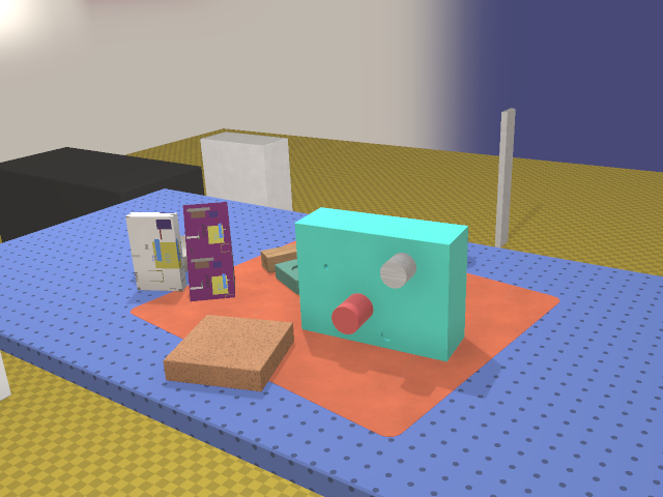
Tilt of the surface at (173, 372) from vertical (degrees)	0
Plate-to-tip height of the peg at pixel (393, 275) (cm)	2.8
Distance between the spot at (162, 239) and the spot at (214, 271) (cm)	8.7
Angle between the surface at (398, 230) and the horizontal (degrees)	0
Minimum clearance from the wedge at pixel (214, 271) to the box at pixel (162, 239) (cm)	0.8
